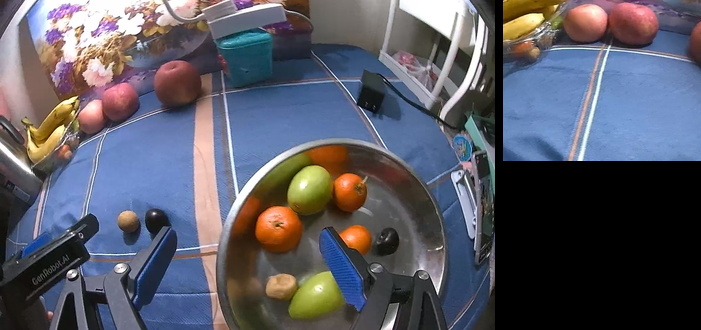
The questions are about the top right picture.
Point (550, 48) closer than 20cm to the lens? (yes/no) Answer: no
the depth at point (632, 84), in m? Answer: about 0.225m
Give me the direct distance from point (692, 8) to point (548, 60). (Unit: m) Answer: about 0.268m
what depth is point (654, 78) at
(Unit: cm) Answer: about 23.0cm
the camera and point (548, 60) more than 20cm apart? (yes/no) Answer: yes
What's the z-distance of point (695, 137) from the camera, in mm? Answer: about 169mm
